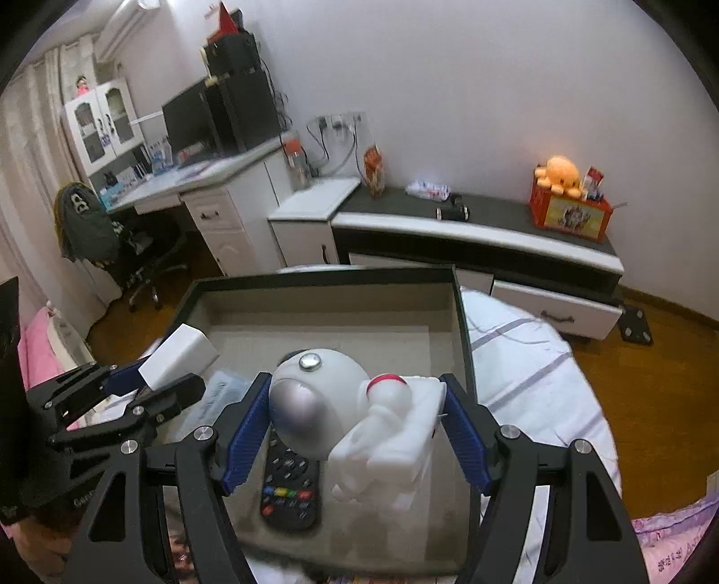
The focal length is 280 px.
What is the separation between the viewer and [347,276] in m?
0.26

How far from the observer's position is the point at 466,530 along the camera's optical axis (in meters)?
0.13

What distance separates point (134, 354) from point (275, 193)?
1286mm

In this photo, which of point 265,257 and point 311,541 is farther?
point 265,257

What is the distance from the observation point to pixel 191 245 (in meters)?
2.03

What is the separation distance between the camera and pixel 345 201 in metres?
1.16

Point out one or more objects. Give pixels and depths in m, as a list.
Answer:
- low dark cabinet (477, 225): 0.902 m
- monitor (189, 121): 1.073 m
- orange plush octopus (557, 173): 0.696 m
- open dark box (463, 342): 0.189 m
- black remote control (290, 490): 0.162 m
- white striped cover (530, 369): 0.203 m

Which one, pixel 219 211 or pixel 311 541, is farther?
pixel 219 211

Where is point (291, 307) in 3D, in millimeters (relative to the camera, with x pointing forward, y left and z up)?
(287, 66, 1)

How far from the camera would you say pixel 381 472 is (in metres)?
0.07

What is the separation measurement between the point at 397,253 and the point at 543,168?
2.296ft

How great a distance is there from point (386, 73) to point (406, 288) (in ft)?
3.60

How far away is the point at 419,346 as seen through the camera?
24.5cm

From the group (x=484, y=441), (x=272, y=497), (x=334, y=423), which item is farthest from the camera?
(x=272, y=497)

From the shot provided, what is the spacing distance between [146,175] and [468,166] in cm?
230.1

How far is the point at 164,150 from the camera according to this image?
1439mm

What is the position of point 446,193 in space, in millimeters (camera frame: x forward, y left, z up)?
(1054, -385, 481)

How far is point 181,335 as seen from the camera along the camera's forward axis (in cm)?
15.1
